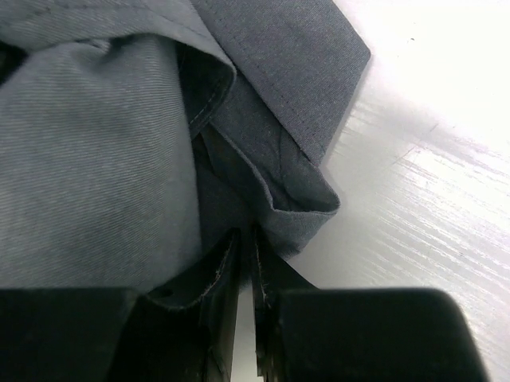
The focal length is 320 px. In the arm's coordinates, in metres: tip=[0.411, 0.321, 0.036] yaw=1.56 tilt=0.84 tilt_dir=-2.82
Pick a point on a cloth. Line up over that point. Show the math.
Cloth: at (110, 203)
Spot straight below the gripper: (245, 233)
Gap right in the picture ~ -0.019 m
Gap up in the picture ~ 0.021 m
Picture right, in the arm's axes = (cos(yaw), sin(yaw)) = (cos(1.56), sin(1.56)) = (0.011, 1.000)
Picture up, in the arm's axes = (-sin(yaw), cos(yaw)) = (-1.000, 0.011)
Move = gap right * picture right + gap up * picture up = -0.019 * (0.011, 1.000) + 0.021 * (-1.000, 0.011) = (-0.021, -0.019) m
Target = tip + move = (0.411, 0.321) + (-0.021, -0.019) = (0.390, 0.302) m
Distance to move = sqrt((-0.021)**2 + (-0.019)**2) = 0.028 m
Already lined up (within 0.02 m)? 0.028 >= 0.02, so no
